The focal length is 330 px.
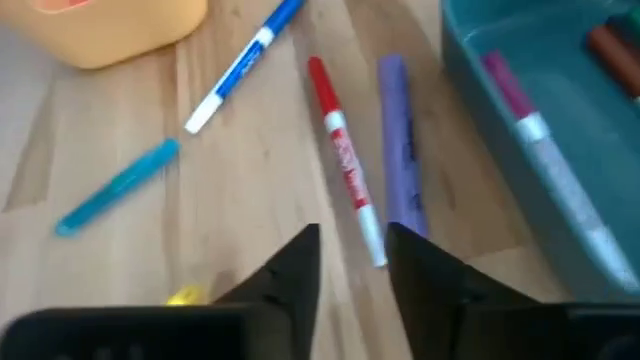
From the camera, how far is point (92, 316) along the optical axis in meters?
0.035

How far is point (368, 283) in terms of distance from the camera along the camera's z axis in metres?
0.160

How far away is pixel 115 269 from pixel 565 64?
0.931ft

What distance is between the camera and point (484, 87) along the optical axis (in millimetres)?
149

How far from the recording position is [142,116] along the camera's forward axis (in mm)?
228

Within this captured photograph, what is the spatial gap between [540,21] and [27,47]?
398 millimetres

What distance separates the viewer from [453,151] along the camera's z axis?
179 mm

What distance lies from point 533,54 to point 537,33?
0.014 m

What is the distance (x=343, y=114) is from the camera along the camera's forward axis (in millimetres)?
201

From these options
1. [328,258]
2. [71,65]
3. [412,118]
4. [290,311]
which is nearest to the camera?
[290,311]

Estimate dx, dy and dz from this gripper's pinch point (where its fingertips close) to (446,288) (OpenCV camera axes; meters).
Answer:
(0.013, 0.003, -0.045)

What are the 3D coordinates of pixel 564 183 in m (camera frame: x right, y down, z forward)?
(0.115, 0.002, 0.154)

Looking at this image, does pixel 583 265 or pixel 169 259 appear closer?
pixel 583 265

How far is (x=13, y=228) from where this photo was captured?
0.208 meters

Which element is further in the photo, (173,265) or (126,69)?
(126,69)

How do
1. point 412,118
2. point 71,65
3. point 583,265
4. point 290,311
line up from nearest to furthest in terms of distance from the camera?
point 290,311, point 583,265, point 412,118, point 71,65

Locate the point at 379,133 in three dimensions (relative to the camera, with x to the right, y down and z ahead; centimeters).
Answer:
(3.2, -2.7, 19.1)

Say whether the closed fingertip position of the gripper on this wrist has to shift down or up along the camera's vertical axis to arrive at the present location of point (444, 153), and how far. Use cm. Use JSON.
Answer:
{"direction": "up", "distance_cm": 3.3}

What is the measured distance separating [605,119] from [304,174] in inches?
6.37

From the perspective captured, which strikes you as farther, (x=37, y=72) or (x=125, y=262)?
(x=37, y=72)

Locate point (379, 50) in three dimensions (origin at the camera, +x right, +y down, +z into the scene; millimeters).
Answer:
(36, -86, 216)

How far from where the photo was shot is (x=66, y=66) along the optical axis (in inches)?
10.34

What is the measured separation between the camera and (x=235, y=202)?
18.9 centimetres

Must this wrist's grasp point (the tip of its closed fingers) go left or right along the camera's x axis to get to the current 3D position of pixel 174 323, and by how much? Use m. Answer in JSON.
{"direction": "left", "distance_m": 0.027}

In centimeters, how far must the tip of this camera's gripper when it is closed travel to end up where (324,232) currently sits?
6.6

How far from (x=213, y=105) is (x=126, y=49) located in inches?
3.56

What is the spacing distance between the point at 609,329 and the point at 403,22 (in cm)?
22.6
